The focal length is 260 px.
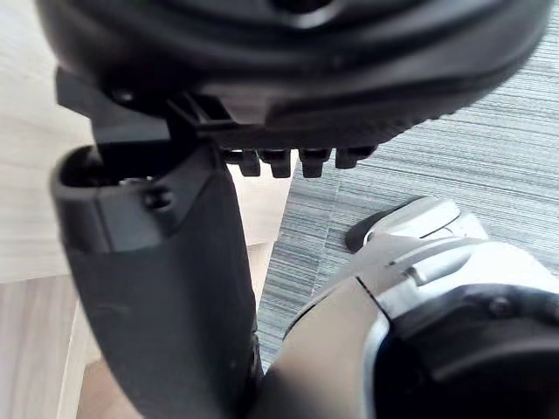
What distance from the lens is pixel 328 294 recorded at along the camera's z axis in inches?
3.79

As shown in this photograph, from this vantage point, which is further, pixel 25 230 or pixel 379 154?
pixel 379 154

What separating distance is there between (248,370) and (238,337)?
11mm

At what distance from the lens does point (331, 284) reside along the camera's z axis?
122 millimetres

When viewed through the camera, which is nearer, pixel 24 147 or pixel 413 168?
pixel 24 147

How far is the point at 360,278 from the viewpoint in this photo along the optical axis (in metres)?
0.08

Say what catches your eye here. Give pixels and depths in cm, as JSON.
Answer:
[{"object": "round screw", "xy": [156, 199], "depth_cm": 4.9}]

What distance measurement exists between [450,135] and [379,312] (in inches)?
23.66

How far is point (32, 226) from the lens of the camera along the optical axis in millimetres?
185

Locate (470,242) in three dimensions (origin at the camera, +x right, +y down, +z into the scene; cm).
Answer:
(4.9, 0.8, 6.9)

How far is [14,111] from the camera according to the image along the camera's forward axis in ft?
0.59

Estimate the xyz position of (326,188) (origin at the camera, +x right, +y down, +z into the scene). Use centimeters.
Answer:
(9.5, -5.6, 60.7)

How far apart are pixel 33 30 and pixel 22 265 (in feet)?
0.54

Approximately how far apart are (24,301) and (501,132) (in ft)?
2.40

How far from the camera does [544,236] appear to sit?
19.42 inches

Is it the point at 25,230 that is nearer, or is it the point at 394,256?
the point at 394,256

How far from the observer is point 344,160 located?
10.4 cm

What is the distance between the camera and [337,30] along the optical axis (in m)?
0.04
